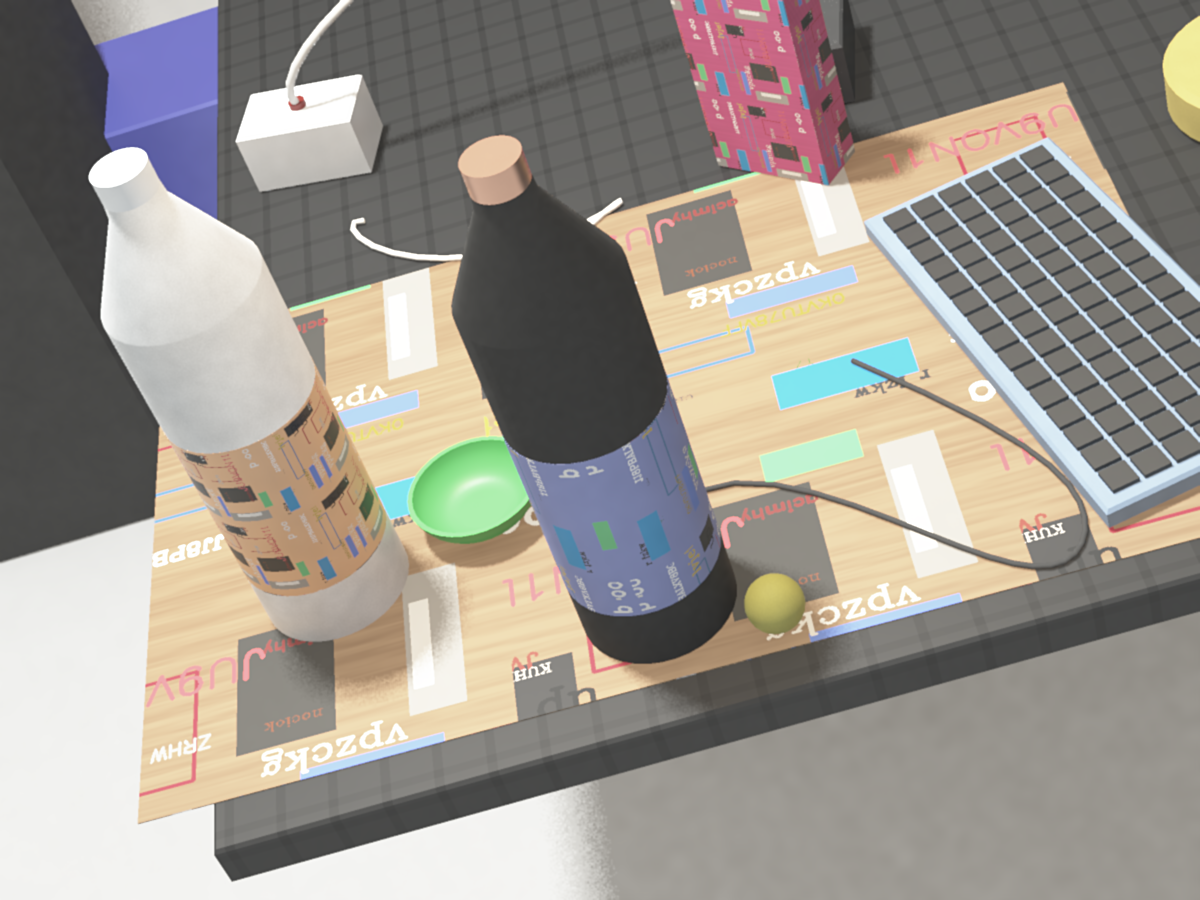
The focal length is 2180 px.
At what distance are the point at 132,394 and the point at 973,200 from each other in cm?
143.6

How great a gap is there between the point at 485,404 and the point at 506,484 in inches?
3.20

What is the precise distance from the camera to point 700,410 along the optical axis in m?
1.29

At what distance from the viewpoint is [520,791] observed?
45.37 inches

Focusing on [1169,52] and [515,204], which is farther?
[1169,52]

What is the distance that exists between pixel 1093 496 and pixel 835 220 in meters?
0.31

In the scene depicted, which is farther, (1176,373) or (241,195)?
(241,195)

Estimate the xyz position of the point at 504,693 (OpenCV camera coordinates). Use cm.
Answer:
(-5.2, 13.2, 117.7)

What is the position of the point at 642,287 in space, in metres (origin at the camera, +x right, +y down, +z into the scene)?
(0.027, -0.104, 1.390)

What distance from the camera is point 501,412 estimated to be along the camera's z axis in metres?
1.06

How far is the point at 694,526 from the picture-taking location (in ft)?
3.68

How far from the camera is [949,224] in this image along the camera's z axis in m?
1.33

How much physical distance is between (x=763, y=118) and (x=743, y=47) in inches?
2.19

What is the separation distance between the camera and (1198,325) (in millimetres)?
1209

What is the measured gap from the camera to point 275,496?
116.3 cm

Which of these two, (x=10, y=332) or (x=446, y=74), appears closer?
(x=446, y=74)

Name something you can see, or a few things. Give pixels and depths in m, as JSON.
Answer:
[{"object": "bowl", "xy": [468, 492], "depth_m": 1.292}, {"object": "ball", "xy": [774, 603], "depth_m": 1.133}]

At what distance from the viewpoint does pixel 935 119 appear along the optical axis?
4.703ft
